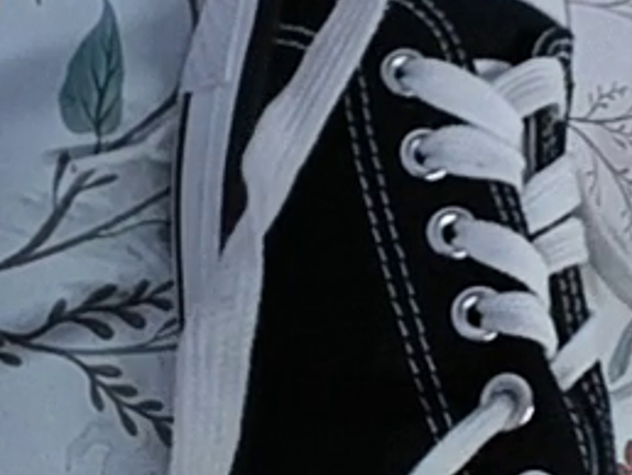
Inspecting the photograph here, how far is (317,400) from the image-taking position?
0.146 m

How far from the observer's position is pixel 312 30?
15.5 cm

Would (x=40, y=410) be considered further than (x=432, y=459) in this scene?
Yes

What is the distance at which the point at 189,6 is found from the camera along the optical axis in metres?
0.185

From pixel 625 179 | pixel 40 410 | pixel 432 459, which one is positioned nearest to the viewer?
pixel 432 459

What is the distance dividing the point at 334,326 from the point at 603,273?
0.125 m

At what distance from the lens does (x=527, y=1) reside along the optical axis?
175 millimetres

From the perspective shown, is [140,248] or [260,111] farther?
[140,248]

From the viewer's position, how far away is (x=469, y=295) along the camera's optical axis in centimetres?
14.6

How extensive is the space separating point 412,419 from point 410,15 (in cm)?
7.7

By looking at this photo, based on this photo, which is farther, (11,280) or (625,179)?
(625,179)

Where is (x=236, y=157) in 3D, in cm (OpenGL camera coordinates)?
(-1.4, 1.4, -14.5)

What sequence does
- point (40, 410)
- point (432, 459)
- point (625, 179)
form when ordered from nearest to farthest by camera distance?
point (432, 459)
point (40, 410)
point (625, 179)

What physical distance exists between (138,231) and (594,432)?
0.101 metres

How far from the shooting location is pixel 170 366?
17.4cm

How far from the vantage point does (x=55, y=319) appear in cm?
16.3

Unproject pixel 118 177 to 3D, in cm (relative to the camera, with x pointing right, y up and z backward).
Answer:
(-4.2, 1.2, -17.3)

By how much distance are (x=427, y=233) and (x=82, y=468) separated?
0.084m

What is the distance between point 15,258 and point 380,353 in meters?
0.074

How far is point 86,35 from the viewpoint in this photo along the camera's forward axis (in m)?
0.172

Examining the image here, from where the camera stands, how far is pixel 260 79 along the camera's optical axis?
0.151 metres

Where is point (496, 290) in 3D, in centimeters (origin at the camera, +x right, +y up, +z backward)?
(3.2, -1.0, -14.7)
